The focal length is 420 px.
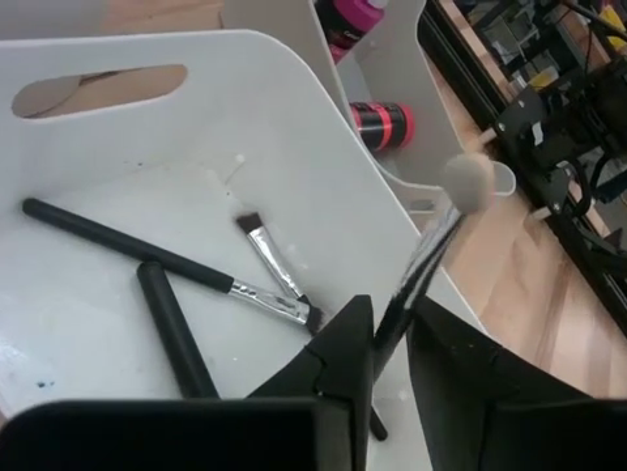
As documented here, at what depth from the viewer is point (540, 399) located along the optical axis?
0.054m

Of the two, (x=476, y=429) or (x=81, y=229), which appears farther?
(x=81, y=229)

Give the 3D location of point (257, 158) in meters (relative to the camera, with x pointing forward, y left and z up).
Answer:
(0.206, 0.026, 0.036)

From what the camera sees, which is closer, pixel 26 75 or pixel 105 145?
pixel 26 75

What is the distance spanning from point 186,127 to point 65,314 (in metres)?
0.090

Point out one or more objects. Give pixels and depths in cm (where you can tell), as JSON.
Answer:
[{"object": "paintbrush", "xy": [421, 257]}, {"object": "white tray", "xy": [106, 144], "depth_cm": 17.0}]

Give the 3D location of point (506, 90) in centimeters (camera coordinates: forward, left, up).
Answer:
(56.5, -26.8, 20.1)

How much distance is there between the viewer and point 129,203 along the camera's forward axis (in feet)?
0.627

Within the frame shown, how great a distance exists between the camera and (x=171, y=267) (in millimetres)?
183

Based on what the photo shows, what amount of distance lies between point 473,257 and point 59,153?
0.970ft

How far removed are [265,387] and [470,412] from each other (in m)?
0.031

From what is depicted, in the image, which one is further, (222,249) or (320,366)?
(222,249)

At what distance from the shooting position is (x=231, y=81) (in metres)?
0.177

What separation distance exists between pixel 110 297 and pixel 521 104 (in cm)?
51.2

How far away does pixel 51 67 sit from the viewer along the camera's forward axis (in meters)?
0.121

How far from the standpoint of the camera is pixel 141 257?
0.582 ft

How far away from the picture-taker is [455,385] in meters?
0.068

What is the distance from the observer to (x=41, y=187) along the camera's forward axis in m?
0.166
